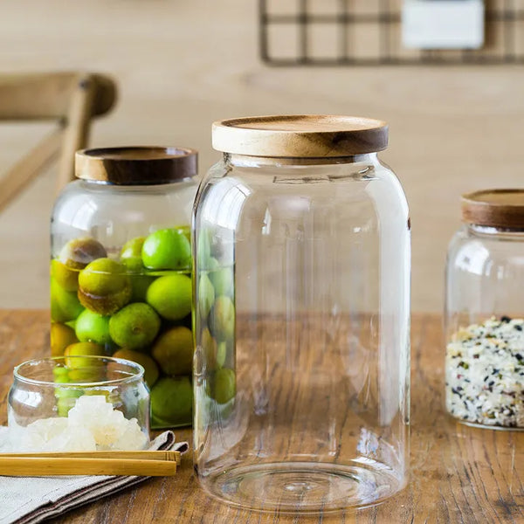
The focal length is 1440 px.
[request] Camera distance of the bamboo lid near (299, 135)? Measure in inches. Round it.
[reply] 35 inches
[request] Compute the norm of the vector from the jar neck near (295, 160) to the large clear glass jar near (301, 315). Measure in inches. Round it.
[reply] 6 inches
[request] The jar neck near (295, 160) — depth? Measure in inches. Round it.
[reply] 36 inches
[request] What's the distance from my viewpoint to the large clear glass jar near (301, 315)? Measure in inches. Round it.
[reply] 41 inches
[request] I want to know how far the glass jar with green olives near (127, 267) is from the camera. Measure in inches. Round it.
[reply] 42 inches
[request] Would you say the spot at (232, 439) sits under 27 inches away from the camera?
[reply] Nope
